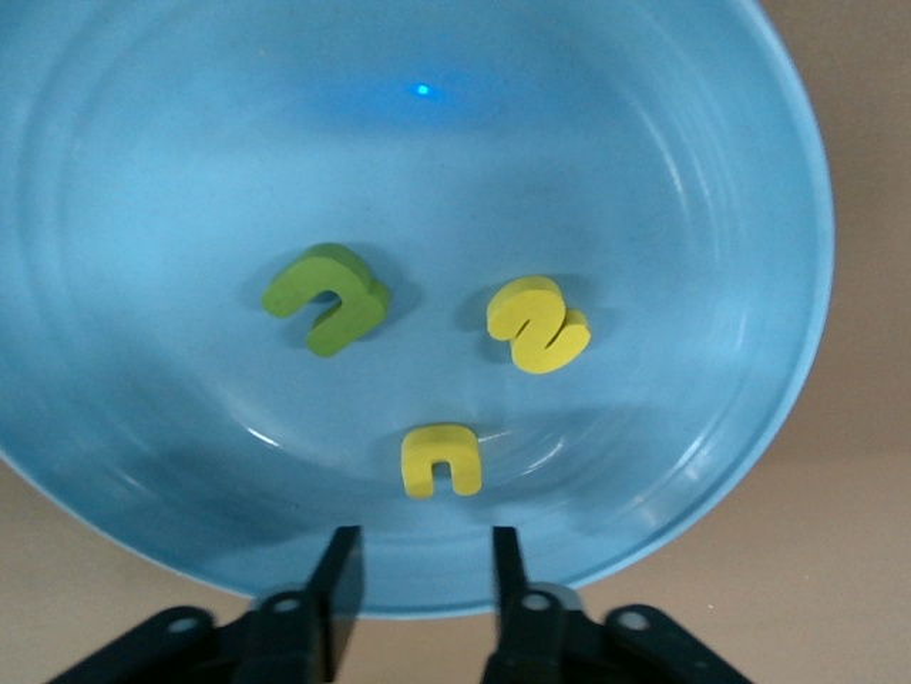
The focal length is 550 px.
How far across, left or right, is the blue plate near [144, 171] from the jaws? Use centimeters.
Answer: 5.6 left
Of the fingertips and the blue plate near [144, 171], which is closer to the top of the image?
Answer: the blue plate near [144, 171]
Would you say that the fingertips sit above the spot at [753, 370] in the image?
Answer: no
